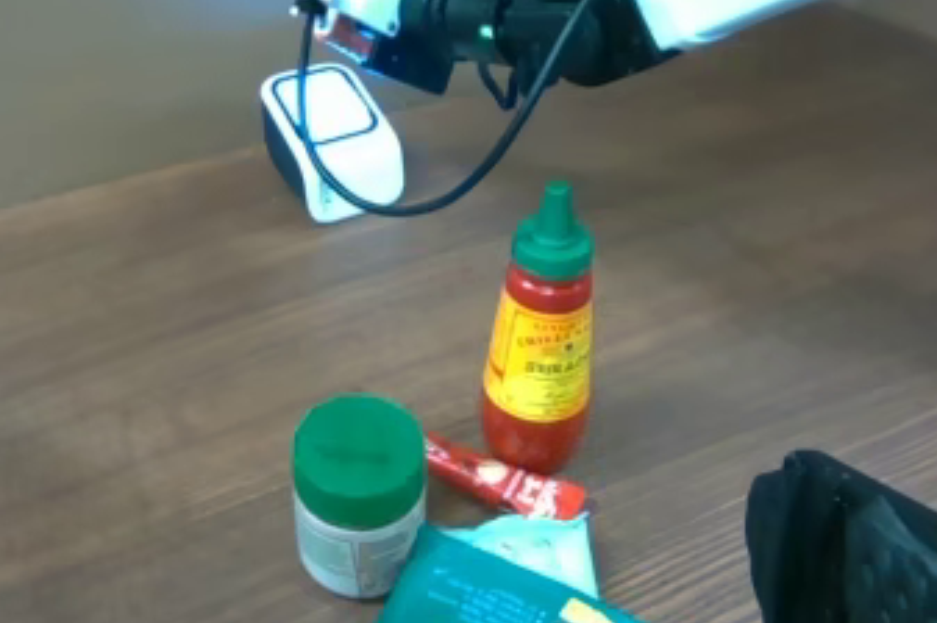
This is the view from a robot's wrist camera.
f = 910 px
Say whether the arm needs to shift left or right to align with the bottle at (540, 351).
Right.
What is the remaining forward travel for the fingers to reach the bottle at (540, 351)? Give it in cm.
31.3 cm.
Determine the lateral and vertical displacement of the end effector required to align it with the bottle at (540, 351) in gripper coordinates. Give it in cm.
Right by 10.4 cm, down by 21.6 cm.
